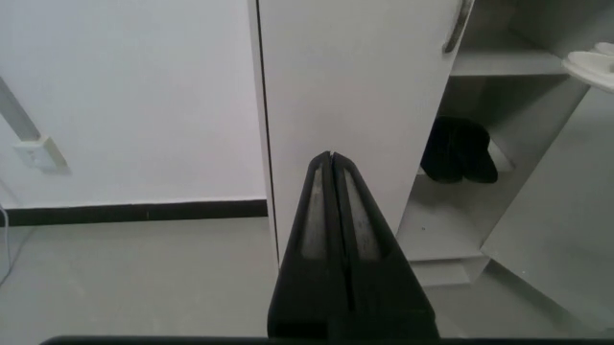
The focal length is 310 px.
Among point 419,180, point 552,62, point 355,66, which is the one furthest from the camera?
point 419,180

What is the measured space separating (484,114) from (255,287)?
68.7 centimetres

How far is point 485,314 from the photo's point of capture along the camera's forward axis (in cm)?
76.0

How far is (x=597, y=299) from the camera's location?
0.567 metres

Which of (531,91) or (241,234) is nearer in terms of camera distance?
(531,91)

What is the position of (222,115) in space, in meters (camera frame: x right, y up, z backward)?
(-0.191, 0.135, -0.718)

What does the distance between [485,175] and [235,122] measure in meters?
0.538

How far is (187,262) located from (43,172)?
426 mm

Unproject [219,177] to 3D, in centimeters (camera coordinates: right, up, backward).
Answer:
(-23.1, -0.8, -83.9)

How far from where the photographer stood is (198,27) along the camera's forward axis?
593mm

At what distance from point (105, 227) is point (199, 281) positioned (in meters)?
0.349

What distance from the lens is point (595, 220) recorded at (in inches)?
20.29

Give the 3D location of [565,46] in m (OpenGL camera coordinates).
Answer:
(0.420, 0.206, -0.502)

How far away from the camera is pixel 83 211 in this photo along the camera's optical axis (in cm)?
87.5

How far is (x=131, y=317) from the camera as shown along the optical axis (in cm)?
73.7

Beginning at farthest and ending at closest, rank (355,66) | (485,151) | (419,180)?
(419,180)
(485,151)
(355,66)

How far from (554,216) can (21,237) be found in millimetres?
1300

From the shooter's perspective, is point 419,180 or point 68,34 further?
point 419,180

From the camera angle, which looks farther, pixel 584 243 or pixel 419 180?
pixel 419 180

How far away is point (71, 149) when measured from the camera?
0.750 meters

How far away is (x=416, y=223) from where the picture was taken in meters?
0.775

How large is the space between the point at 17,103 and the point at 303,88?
67.6 centimetres

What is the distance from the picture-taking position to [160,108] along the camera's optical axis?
27.45 inches
